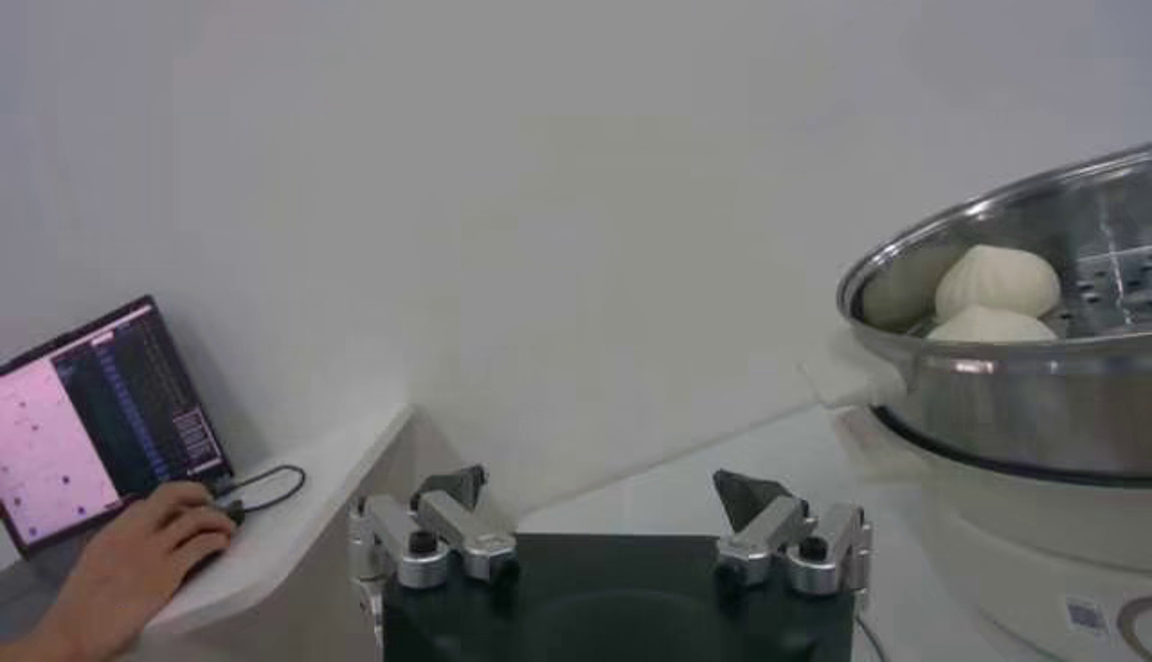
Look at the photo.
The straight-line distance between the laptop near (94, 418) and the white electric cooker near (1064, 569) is 99 cm.
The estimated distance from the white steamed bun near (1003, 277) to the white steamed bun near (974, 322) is 9 cm.
